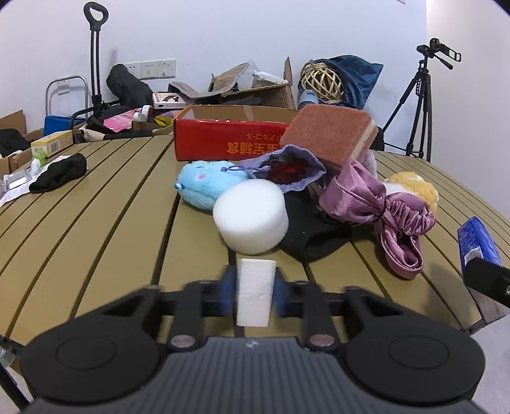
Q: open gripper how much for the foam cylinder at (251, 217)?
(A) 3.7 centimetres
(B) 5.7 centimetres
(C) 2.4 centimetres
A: (B)
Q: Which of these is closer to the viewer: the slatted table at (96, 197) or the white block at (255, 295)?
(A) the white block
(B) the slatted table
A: (A)
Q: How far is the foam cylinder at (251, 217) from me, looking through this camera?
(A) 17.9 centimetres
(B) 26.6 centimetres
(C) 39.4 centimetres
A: (A)
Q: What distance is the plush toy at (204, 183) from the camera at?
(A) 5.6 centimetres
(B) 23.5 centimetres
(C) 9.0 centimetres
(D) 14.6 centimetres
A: (B)
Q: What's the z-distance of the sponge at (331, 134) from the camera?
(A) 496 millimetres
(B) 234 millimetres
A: (B)
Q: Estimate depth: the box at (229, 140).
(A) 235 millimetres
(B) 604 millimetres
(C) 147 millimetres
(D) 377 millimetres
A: (D)
